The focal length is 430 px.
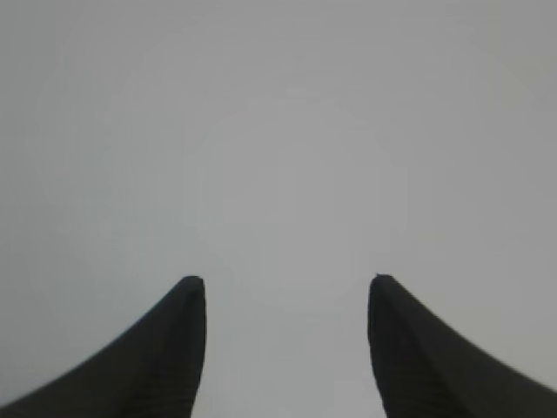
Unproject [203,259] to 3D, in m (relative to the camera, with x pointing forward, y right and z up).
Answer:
(0.404, -0.071, -0.062)

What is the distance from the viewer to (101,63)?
40.9 centimetres

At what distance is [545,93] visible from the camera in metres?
0.42

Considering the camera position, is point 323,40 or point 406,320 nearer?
point 406,320

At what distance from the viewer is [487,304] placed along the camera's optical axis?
41.3 cm

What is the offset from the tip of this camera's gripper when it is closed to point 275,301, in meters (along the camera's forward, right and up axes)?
(0.285, -0.005, -0.069)

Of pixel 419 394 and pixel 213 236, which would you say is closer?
pixel 419 394

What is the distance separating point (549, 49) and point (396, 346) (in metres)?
0.45

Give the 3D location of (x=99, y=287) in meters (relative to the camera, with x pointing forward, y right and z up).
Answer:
(0.400, -0.166, -0.086)

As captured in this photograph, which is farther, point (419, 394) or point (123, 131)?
point (123, 131)

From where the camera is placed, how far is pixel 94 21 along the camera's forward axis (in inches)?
16.18

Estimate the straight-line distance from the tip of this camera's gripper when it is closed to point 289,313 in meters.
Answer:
0.30

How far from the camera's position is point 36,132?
40.4 centimetres

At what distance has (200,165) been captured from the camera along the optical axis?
0.41 metres

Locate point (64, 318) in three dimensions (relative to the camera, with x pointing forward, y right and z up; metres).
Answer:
(0.398, -0.197, -0.114)

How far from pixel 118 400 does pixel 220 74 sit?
0.38 metres

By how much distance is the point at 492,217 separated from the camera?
41.8 centimetres

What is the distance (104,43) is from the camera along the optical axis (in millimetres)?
410

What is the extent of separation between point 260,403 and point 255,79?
0.31 m

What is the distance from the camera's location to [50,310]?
0.40 m

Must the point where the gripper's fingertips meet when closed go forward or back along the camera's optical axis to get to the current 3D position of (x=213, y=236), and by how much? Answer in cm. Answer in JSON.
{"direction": "forward", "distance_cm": 28.6}

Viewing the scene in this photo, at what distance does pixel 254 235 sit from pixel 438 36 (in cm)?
26.5

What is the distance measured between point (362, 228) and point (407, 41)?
0.19 meters

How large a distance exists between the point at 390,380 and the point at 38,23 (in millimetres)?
448

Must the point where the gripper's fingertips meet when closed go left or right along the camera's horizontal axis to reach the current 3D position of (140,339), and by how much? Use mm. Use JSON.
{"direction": "left", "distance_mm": 30}
